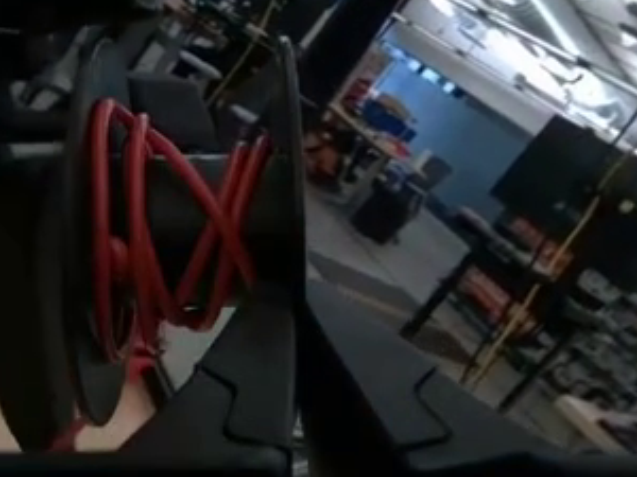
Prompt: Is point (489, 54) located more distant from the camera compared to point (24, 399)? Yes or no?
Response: yes

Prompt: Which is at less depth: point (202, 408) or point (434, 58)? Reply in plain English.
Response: When point (202, 408) and point (434, 58) are compared by distance to the camera, the closer is point (202, 408).

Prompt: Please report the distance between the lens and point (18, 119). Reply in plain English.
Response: The depth of point (18, 119) is 17.4 cm.

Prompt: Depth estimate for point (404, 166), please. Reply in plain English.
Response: Point (404, 166) appears at a camera distance of 525.0 cm.

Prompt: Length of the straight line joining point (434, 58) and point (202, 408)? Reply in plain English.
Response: Point (202, 408) lies at a distance from point (434, 58) of about 546.0 cm.

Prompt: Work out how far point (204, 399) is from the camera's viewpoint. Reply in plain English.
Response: Looking through the camera, point (204, 399) is about 6.7 cm away.

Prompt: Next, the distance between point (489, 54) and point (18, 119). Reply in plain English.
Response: Taking depth into account, point (489, 54) and point (18, 119) are 535.0 cm apart.

